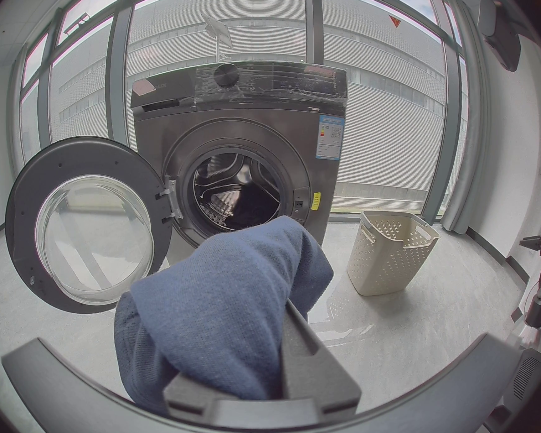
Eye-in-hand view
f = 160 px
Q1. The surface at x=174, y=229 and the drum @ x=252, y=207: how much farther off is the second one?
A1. approximately 6.5 inches

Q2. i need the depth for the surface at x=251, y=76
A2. approximately 11.7 inches

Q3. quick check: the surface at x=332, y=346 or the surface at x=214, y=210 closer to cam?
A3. the surface at x=332, y=346

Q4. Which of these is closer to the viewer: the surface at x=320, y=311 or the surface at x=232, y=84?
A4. the surface at x=232, y=84

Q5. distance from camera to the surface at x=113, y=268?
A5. approximately 12.1 inches

